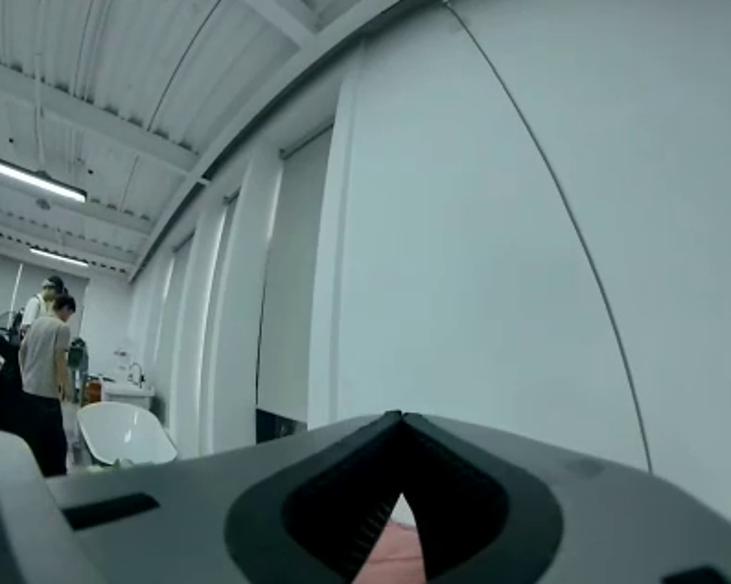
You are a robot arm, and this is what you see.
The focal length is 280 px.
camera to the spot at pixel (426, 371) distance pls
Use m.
About 0.605m.
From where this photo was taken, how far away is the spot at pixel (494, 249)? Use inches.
About 21.5in.
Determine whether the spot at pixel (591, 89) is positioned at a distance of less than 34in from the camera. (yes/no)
Yes.
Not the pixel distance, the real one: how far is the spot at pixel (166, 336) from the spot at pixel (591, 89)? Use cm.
About 399.1cm.
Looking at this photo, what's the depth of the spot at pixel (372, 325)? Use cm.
About 73.9cm.
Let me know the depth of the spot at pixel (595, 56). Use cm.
About 41.7cm.
